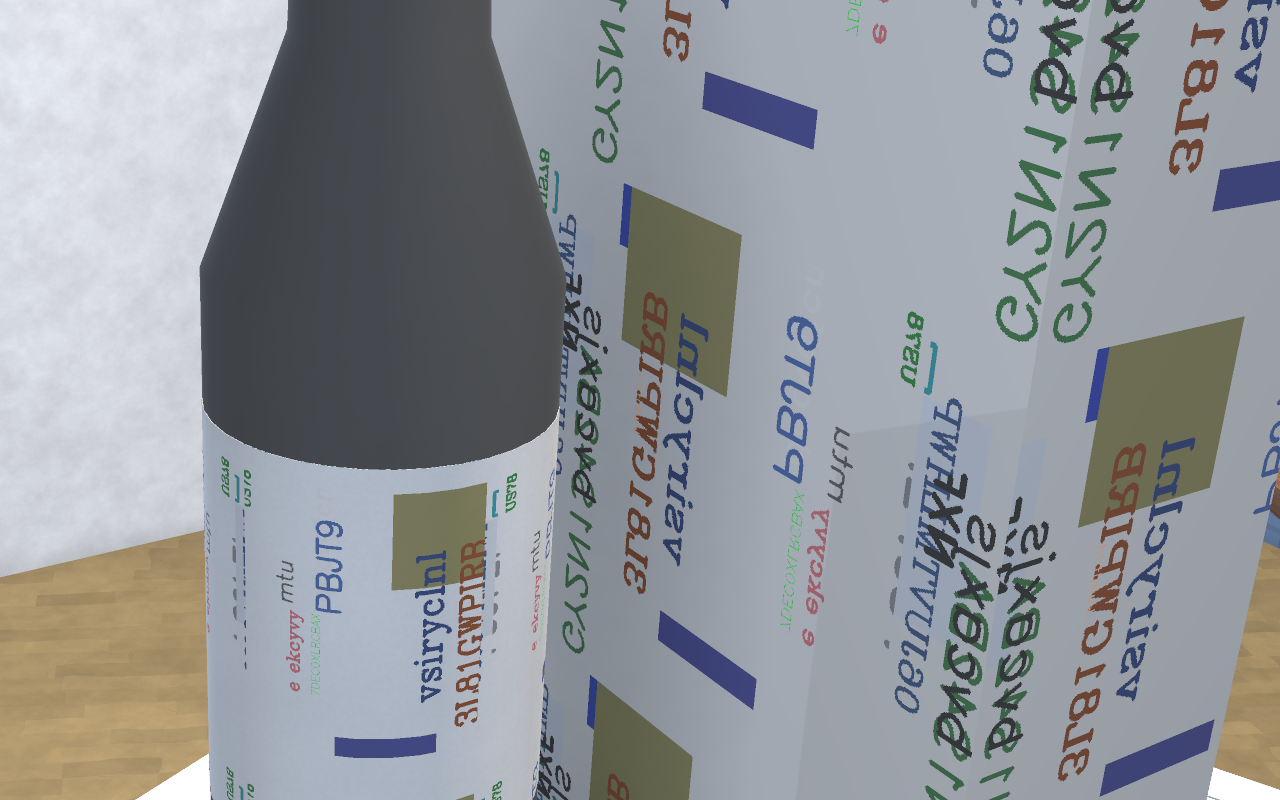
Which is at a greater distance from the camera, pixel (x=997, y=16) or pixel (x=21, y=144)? pixel (x=21, y=144)
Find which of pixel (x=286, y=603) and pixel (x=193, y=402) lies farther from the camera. pixel (x=193, y=402)
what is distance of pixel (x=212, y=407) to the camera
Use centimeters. 29.8 centimeters
